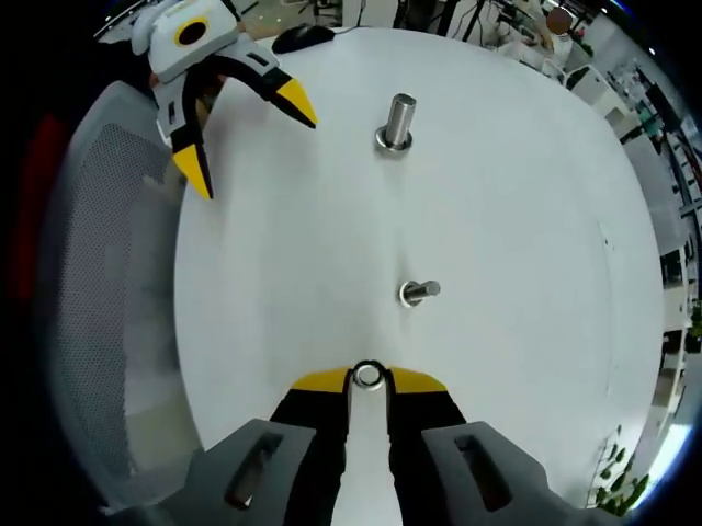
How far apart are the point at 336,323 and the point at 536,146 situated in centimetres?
35.9

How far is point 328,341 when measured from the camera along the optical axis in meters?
0.176

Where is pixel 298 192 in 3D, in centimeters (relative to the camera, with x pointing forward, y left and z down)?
(19.7, 5.3, -6.8)

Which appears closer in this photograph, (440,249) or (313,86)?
(440,249)

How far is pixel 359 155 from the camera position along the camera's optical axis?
0.206m

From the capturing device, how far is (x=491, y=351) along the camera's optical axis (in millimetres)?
178

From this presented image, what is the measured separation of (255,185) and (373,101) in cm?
16.7

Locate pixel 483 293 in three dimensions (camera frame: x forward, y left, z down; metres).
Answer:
(0.188, -0.112, 0.022)

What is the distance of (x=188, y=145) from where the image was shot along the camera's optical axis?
126 mm

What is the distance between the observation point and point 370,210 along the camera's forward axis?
0.196m

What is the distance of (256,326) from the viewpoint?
0.175 metres

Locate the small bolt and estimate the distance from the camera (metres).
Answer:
(418, 293), 0.153 metres

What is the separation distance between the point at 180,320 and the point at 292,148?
20.3 centimetres

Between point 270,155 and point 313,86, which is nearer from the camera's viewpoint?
point 270,155

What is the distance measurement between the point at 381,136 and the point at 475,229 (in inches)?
4.93

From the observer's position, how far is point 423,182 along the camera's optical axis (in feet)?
0.667

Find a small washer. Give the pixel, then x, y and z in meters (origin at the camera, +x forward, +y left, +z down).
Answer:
(369,376), at (0.126, -0.006, 0.063)

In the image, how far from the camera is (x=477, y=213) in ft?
0.659

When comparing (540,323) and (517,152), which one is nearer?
(540,323)

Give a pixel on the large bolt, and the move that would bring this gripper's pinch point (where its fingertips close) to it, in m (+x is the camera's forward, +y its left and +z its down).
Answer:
(395, 122), offset (0.039, -0.027, -0.183)
